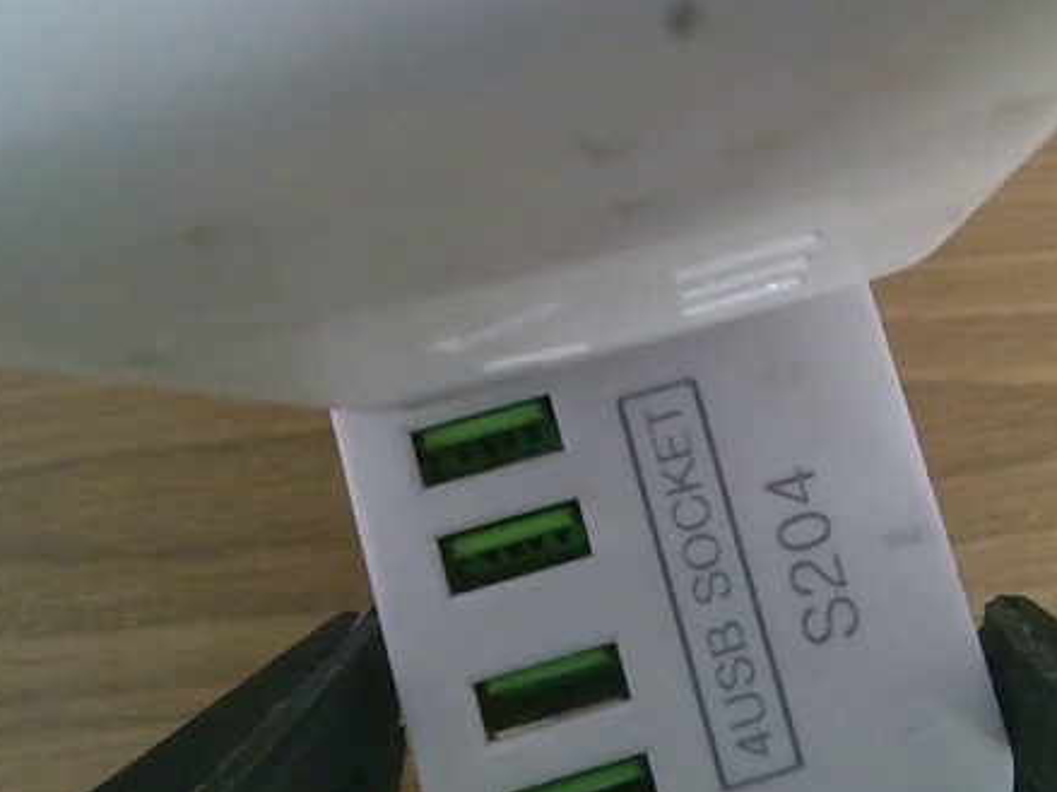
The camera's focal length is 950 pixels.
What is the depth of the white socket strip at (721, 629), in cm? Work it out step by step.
Real size ≈ 4.9 cm
Edges: (400, 707), (957, 573)
Size in the image = √((957 − 400)² + (707 − 573)²) = 573 px
Distance from the camera = focal length × real size ÷ size in the image = 950 × 4.9 ÷ 573 = 8.1 cm
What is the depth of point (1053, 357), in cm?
11.5
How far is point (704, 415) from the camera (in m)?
0.08
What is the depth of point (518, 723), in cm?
8.0
